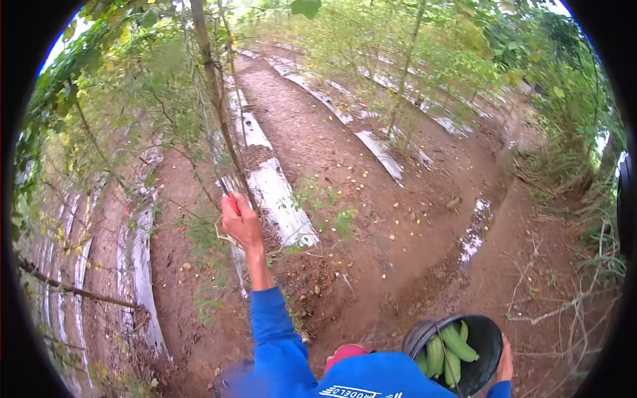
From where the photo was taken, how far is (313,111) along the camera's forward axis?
256.6 centimetres

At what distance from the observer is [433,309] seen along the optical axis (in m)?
1.221

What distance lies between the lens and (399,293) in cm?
131.5

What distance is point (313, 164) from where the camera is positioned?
200.3cm

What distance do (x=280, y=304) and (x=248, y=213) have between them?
0.207 m

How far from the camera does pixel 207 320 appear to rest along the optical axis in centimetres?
113.3

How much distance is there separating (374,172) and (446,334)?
1582 mm

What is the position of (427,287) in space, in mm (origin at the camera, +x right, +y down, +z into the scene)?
(802, 610, 1322)

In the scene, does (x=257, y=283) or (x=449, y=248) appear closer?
(x=257, y=283)

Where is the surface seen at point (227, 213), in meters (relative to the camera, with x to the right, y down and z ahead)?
(-0.194, 0.012, 0.381)

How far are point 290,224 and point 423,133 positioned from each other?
6.746ft

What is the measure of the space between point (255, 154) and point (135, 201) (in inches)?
62.44

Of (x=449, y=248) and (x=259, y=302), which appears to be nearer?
(x=259, y=302)

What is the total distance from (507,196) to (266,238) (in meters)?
3.040

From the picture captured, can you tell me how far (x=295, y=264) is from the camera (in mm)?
1254

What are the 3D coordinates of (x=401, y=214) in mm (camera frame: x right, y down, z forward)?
(640, 49, 1576)

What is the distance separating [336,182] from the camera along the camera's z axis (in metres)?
1.863

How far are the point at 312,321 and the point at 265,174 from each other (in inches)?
49.91

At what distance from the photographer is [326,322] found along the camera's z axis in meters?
1.137

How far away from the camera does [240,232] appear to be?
0.389 m
